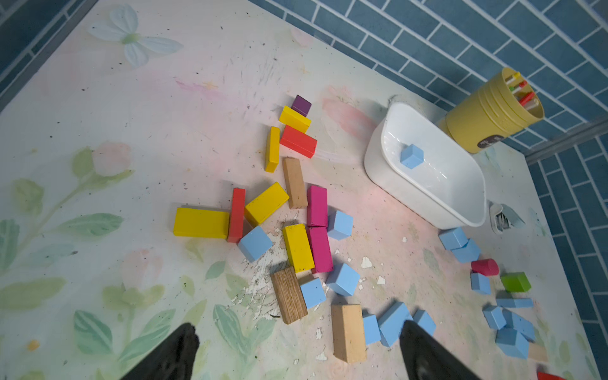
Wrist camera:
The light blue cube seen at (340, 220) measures 3.6cm across.
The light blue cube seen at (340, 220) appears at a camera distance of 31.0cm.
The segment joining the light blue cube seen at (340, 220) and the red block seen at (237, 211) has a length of 14.6cm.
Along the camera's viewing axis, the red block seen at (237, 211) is 25.8cm out.
